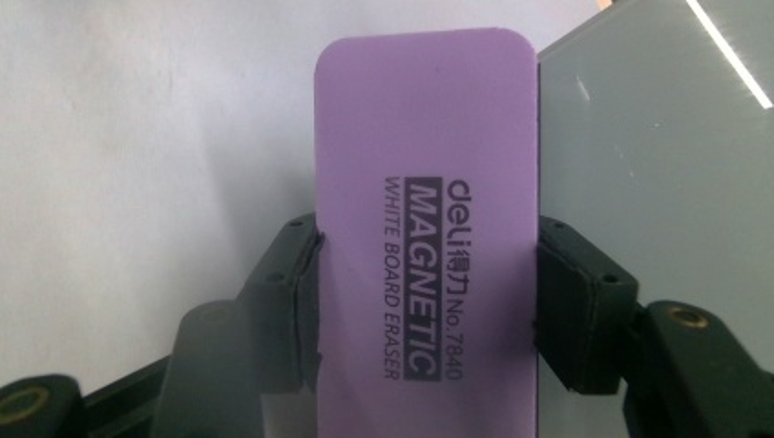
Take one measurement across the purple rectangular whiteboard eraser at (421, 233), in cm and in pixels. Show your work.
True span ≈ 4.2 cm
Edges: (324, 233), (535, 233)
Span in the image = 535 - 324 = 211 px
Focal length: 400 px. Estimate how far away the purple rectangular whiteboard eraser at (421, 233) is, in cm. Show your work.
Distance from the camera = focal length × true span / span in the image = 400 × 4.2 / 211 = 8.0 cm
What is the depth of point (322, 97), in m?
0.082
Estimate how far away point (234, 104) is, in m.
0.146
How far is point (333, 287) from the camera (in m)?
0.082
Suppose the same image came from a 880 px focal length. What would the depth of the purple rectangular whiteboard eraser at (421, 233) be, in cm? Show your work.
Distance from the camera = focal length × true span / span in the image = 880 × 4.2 / 211 = 17.5 cm
